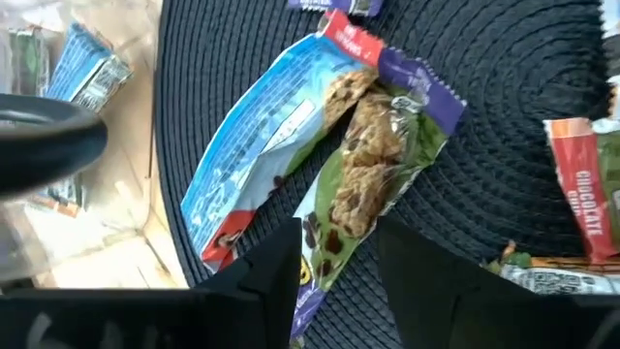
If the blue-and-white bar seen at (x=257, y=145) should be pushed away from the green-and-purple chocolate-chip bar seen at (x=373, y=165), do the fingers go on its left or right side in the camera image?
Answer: Right.
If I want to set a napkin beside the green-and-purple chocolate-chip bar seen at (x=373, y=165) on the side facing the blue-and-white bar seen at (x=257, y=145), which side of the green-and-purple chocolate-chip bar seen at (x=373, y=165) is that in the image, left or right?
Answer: Left.
